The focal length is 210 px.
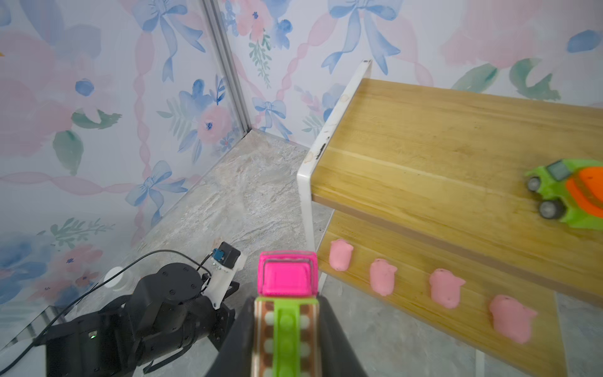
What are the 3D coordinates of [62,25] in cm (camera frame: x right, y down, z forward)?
(-39.4, -27.1, 37.3)

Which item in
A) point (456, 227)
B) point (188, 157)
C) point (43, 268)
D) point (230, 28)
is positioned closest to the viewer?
point (456, 227)

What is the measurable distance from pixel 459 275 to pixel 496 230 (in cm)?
18.7

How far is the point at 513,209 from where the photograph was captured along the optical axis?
0.159 m

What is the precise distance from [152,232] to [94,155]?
0.751ft

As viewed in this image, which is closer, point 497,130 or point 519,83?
point 497,130

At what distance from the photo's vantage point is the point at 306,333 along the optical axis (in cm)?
7.6

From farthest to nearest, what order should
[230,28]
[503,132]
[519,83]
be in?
[230,28]
[519,83]
[503,132]

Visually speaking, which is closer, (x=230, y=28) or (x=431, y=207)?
(x=431, y=207)

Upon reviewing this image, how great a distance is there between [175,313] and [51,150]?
1.386ft

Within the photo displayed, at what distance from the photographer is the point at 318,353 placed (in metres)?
0.074

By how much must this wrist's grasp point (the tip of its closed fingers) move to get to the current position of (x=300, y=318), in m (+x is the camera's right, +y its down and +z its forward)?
(0.007, -0.006, -0.017)

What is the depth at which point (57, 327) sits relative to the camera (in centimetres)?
22.6

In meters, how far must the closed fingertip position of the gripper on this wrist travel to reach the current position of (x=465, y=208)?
0.161

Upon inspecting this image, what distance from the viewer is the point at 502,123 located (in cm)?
21.1

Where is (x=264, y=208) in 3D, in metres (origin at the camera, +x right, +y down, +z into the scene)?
(-0.059, 0.055, 0.596)

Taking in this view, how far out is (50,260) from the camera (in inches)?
18.86

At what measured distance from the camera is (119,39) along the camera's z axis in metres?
0.446

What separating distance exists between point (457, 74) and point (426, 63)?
0.058m

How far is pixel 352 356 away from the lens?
61 millimetres

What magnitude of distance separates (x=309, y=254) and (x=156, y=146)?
24.73 inches

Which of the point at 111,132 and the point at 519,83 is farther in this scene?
the point at 111,132

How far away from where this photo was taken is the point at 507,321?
23.9cm

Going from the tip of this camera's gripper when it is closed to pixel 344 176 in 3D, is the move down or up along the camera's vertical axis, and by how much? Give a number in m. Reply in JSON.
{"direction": "up", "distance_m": 0.060}

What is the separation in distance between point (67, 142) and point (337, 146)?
21.41 inches

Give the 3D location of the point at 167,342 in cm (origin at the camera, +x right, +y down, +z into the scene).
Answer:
(-15.6, 19.3, 28.1)

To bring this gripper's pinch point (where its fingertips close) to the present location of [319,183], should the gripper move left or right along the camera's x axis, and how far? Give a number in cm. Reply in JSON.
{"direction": "right", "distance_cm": 3.2}
